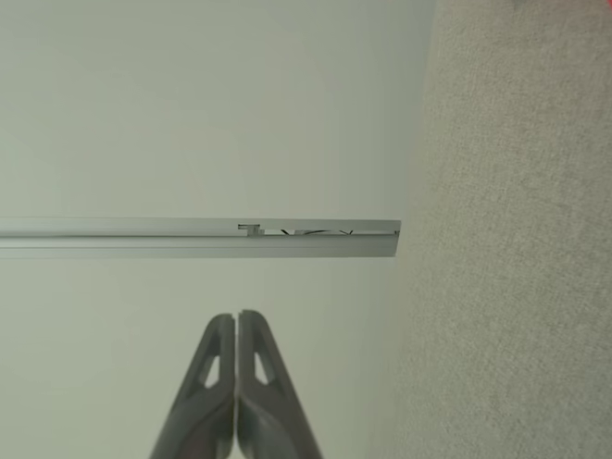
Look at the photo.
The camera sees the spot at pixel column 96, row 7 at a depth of 617 mm.
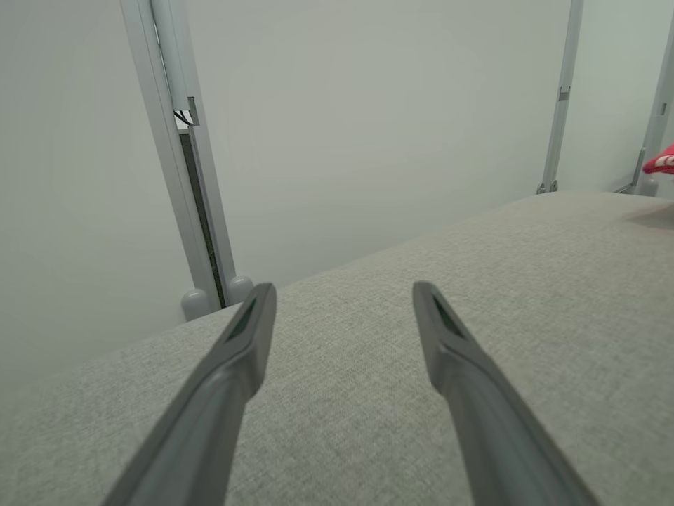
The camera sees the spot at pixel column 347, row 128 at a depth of 608 mm.
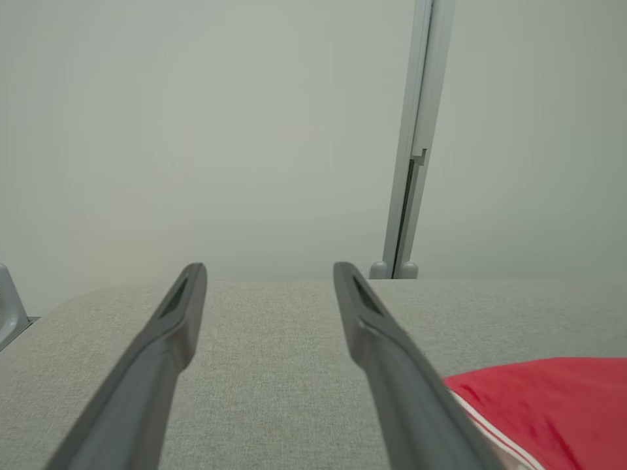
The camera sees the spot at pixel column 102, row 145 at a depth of 664 mm.
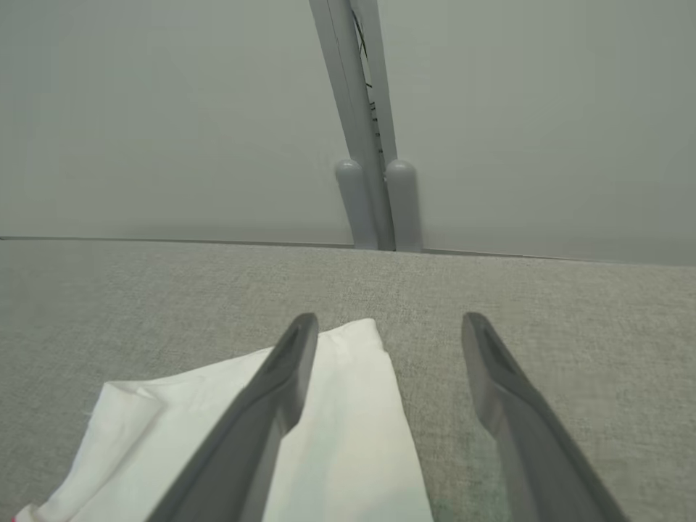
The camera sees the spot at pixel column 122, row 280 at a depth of 254 mm.
